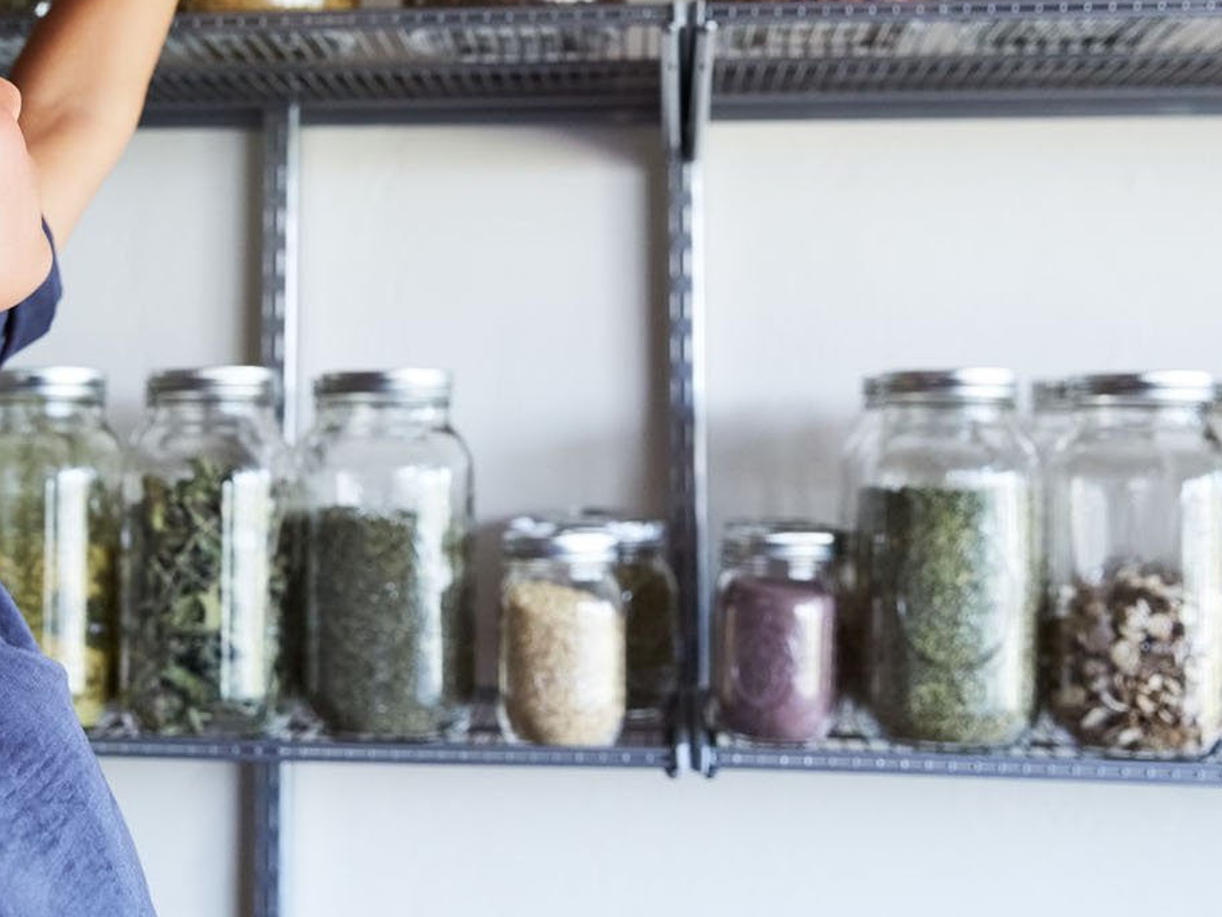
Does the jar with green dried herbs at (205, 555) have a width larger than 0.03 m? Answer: yep
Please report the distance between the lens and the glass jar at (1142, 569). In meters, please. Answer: 1.36 m
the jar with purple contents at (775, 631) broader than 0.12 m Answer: nope
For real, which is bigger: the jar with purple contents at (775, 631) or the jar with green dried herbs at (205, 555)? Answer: the jar with green dried herbs
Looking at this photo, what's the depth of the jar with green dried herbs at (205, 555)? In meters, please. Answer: 1.42 m
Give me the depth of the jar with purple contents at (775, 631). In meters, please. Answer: 1.38 m
